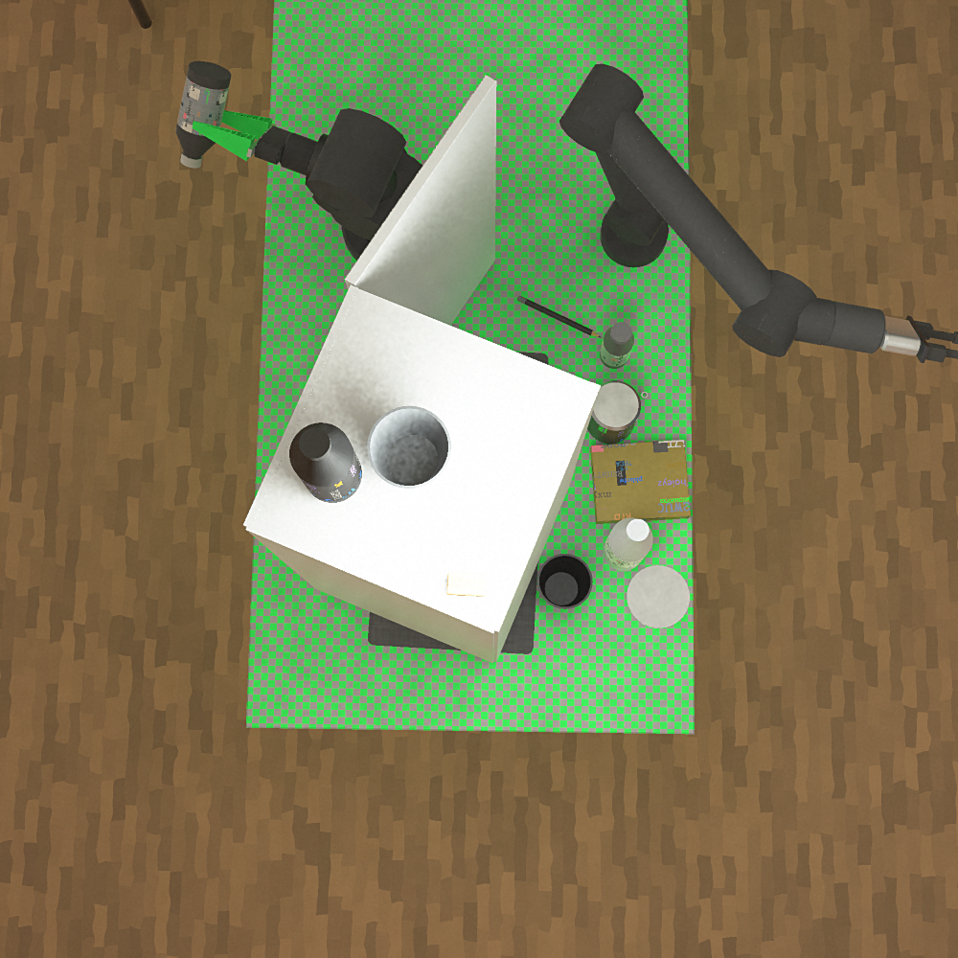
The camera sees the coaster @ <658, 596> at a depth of 2.3 meters.
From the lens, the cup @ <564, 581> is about 2.3 meters away.
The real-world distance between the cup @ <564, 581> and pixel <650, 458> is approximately 0.2 meters.
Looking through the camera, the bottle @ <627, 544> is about 2.1 meters away.
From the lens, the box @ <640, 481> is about 2.3 meters away.
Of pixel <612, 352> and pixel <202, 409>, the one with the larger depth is pixel <202, 409>.
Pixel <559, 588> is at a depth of 2.3 meters.
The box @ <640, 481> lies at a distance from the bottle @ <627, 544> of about 0.2 meters.
